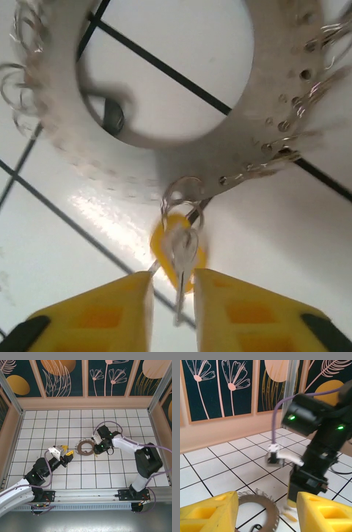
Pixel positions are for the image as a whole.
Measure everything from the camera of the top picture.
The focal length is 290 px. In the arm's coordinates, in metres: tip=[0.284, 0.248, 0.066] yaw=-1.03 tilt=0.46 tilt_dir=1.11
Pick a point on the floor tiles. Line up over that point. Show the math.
Floor tiles: at (314, 243)
Where the gripper would land: (200, 239)
Error right in the image ~ 0.052 m
Error up in the image ~ 0.000 m
Image right, in the arm's axes = (cos(yaw), sin(yaw)) = (cos(-1.03), sin(-1.03)) = (0.515, -0.857)
Image up, in the arm's axes = (-sin(yaw), cos(yaw)) = (0.857, 0.515)
Move = error right * image right + error up * image up = 0.052 * (0.515, -0.857) + 0.000 * (0.857, 0.515) = (0.027, -0.045) m
New position = tip + move = (0.284, 0.248) + (0.027, -0.045) = (0.311, 0.203) m
Length of the move = sqrt(0.027**2 + (-0.045)**2) = 0.052 m
Already lined up (within 0.02 m)? 0.052 >= 0.02, so no
